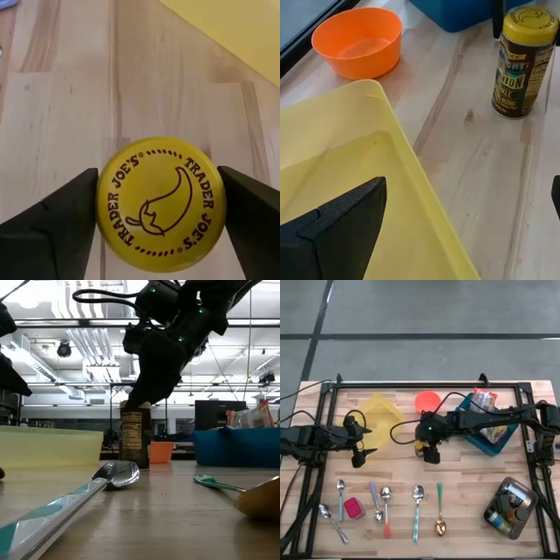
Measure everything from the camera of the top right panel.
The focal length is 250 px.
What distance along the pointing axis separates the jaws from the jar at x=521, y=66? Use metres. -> Approximately 0.146 metres
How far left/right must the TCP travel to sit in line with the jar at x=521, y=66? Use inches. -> Right 2.3 inches
